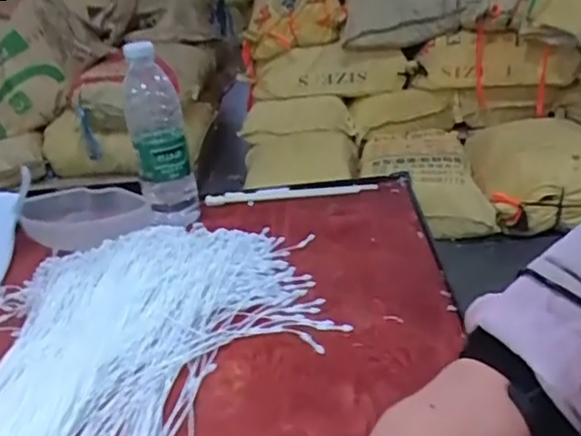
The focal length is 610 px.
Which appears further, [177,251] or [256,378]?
[177,251]

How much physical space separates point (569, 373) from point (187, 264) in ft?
1.289

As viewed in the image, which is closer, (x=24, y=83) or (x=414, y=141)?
(x=414, y=141)

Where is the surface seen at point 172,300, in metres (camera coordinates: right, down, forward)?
(-0.112, 0.078, 0.581)

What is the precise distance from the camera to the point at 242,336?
0.541m

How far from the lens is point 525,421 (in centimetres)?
31.1

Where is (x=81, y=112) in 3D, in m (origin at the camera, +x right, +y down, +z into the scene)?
(-0.817, -0.413, 2.402)

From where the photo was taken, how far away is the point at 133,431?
450mm

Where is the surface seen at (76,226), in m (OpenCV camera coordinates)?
(-0.259, 0.010, 0.744)

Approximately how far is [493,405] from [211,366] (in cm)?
25.6

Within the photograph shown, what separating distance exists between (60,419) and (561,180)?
180.3 centimetres

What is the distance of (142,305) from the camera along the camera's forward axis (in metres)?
0.573

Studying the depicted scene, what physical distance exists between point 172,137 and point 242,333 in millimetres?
288

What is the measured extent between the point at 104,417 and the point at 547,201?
1.688 meters

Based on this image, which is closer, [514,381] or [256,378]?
[514,381]

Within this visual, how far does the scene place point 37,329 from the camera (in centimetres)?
55.9

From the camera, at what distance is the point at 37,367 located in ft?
1.669

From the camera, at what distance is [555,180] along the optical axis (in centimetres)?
191.6

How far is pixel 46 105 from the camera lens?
2.573 metres

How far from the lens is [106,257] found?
63.7 cm

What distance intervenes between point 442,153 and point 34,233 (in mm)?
1626

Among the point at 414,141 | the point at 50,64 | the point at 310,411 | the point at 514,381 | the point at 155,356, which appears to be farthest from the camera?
the point at 50,64

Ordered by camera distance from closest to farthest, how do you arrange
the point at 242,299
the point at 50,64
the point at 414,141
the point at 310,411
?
the point at 310,411 → the point at 242,299 → the point at 414,141 → the point at 50,64
